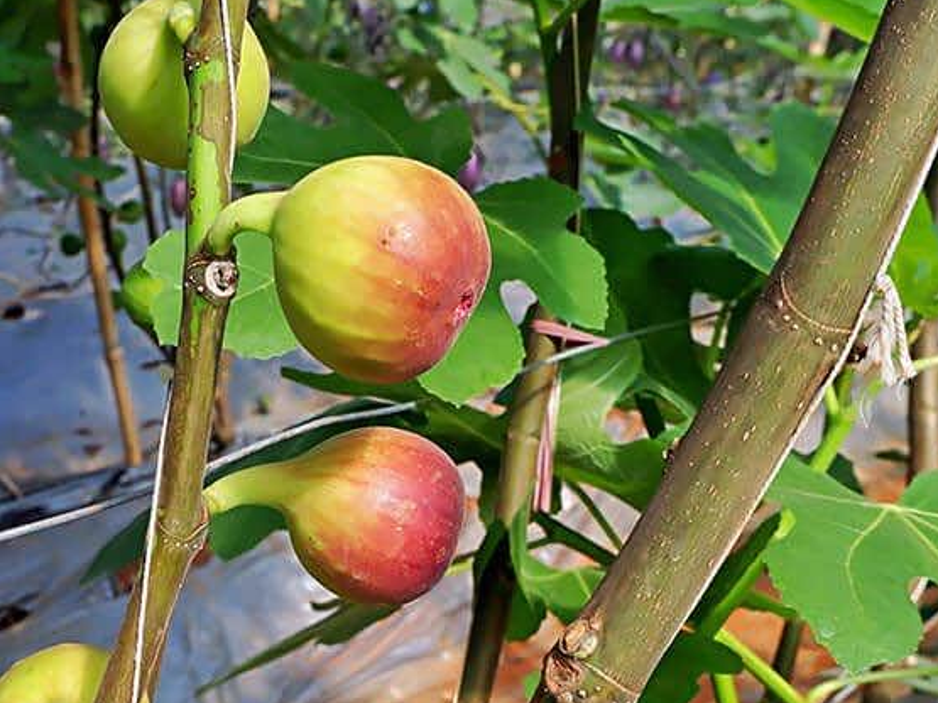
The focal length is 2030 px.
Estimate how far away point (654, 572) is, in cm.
45.4
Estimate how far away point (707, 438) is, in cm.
45.2
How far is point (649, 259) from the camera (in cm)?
80.9
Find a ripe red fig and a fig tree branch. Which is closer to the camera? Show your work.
Ripe red fig: pixel (370, 262), depth ≈ 42.9 cm
Fig tree branch: pixel (519, 423), depth ≈ 72.8 cm
Compare the depths: 42.9 < 72.8
Closer to the camera: ripe red fig
